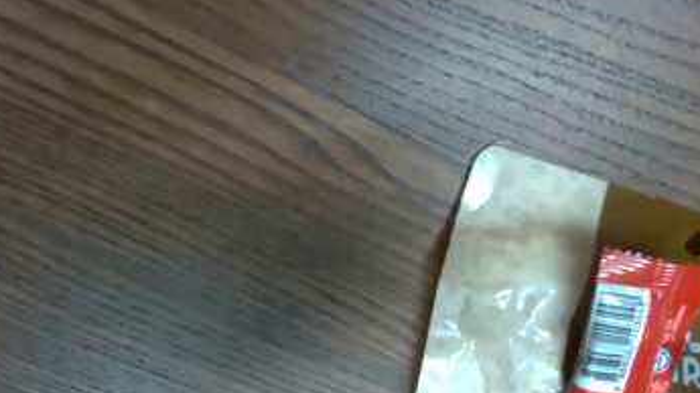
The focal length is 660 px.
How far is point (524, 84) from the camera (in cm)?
20.1
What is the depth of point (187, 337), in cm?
21.6
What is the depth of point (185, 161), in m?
0.198
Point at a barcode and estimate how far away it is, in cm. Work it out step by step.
Pixel: (613, 333)
Endpoints: (601, 391), (625, 286)
Span in the image = √((625 - 601)² + (391 - 286)²) = 108 px
Physical span ≈ 3.2 cm
Distance = focal length × physical span / span in the image = 660 × 3.2 / 108 = 19.6 cm
